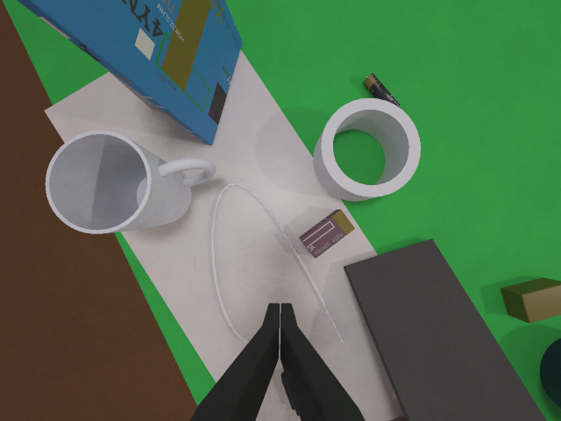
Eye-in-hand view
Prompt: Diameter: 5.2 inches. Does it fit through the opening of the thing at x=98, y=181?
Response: no

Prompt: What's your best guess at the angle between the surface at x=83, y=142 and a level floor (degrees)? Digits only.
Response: 89

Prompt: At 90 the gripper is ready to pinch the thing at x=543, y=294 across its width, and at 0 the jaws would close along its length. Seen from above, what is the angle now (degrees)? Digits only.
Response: 14

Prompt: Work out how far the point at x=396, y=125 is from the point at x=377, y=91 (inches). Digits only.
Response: 2.5

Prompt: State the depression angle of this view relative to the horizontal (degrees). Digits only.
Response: 87

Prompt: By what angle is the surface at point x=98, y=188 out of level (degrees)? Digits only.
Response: 86

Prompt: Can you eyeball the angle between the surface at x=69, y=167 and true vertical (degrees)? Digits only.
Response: 1

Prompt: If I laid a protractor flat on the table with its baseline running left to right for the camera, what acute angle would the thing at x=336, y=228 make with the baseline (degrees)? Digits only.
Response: 36

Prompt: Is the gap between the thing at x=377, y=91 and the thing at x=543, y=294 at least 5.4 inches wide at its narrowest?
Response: yes

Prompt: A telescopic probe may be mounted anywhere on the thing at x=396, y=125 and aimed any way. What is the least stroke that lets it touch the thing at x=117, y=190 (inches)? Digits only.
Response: 4.1

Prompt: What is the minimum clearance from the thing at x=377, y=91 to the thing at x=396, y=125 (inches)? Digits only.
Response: 0.8

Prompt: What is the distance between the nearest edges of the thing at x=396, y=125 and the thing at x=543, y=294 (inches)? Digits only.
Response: 7.1

